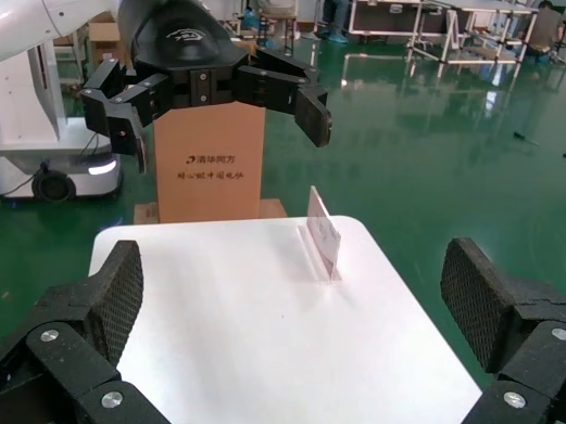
Question: camera to the spot at pixel 287,230 distance pls
Roughly is fine. Tell me briefly.
Answer: 94 cm or so.

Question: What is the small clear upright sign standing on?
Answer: On the white tabletop

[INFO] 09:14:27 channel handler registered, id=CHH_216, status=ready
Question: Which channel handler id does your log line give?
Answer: The log line gives the channel handler id as CHH_216.

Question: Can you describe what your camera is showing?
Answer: A white table with a small clear upright sign on it stands on a shiny green floor, with my black gripper fingers at the bottom edges, another black gripper on a white arm above, and a brown cardboard box behind.

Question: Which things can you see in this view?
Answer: I can see a white table, a clear upright sign, a brown cardboard box, black gripper parts, a white robot arm, a green floor and some workshop furniture in the background.

